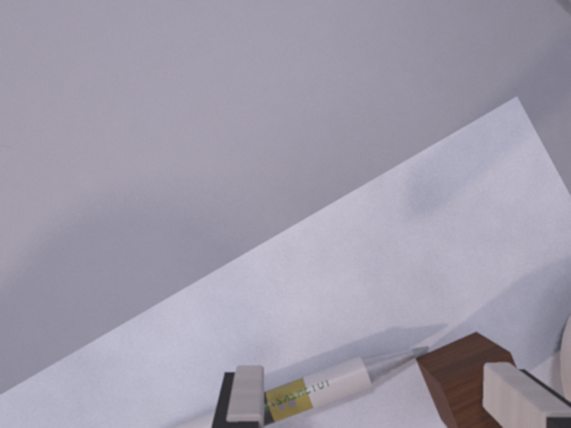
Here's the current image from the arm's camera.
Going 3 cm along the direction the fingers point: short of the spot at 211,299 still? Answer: Yes
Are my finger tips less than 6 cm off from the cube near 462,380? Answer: Yes
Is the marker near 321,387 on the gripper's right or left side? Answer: left
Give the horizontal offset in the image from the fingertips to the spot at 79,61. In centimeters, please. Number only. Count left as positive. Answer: 11
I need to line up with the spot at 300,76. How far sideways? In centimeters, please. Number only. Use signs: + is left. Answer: 2
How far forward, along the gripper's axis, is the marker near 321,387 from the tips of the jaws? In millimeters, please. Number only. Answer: 34
